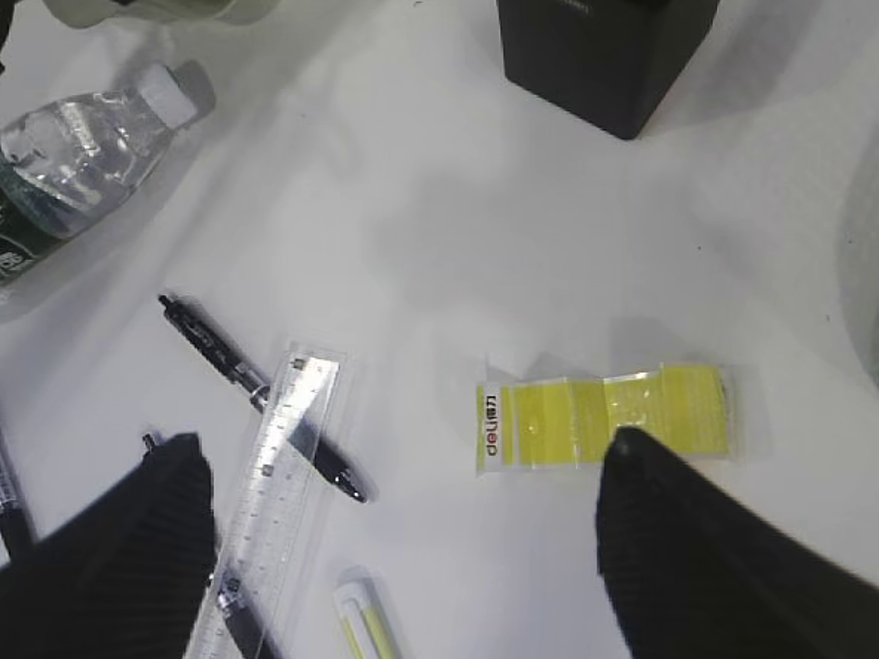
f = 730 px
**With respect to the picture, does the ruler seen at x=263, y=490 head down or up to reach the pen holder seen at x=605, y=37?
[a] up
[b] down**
[a]

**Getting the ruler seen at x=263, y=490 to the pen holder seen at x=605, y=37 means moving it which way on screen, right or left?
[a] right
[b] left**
[a]

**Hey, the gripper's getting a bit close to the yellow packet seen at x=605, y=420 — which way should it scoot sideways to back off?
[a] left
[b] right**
[a]

